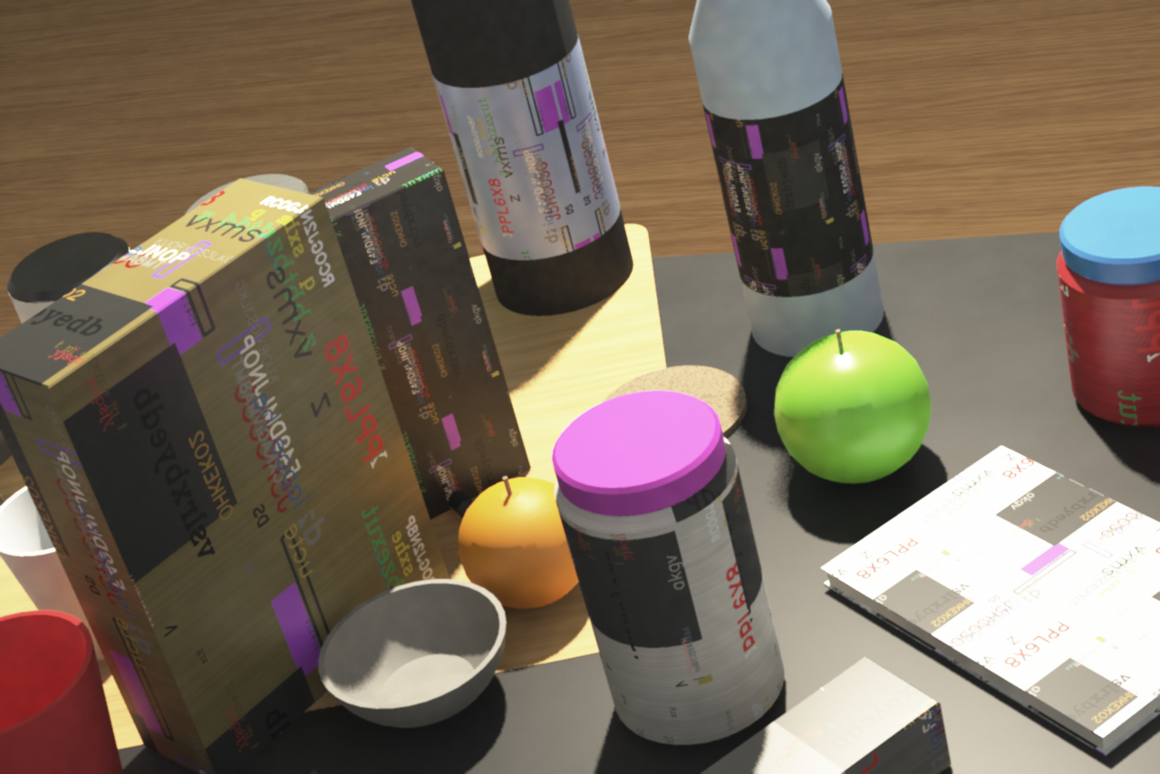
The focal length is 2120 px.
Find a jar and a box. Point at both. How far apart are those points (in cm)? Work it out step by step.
Jar: pixel (668, 566), depth: about 88.3 cm
Box: pixel (217, 467), depth: about 95.0 cm
Offset across the image: about 20.3 cm
Depth offset = 95.0 - 88.3 = 6.7 cm
Total distance = sqrt(offset across the image^2 + depth offset^2) = sqrt(20.3^2 + 6.7^2) = 21.4 cm
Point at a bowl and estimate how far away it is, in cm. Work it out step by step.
Location: (415, 653)
Edges: (333, 695), (503, 611)
Apparent size = sqrt((503 - 333)^2 + (695 - 611)^2) = 190 px
True size: about 8.9 cm
Distance = focal length * true size / apparent size = 2120 * 8.9 / 190 = 99.3 cm
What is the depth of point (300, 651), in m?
1.013
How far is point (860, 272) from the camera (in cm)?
116.8
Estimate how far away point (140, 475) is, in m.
0.918
